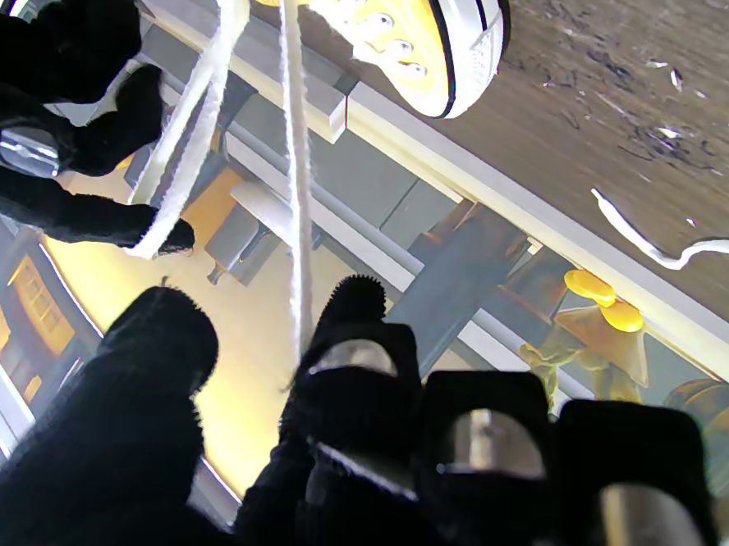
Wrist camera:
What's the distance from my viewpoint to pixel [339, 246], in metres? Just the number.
0.556
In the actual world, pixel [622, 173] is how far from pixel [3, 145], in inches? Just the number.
11.8
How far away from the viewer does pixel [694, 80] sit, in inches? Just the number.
6.3
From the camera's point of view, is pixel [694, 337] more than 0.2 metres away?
Yes
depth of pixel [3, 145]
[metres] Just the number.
0.133
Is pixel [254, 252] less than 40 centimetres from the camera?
No
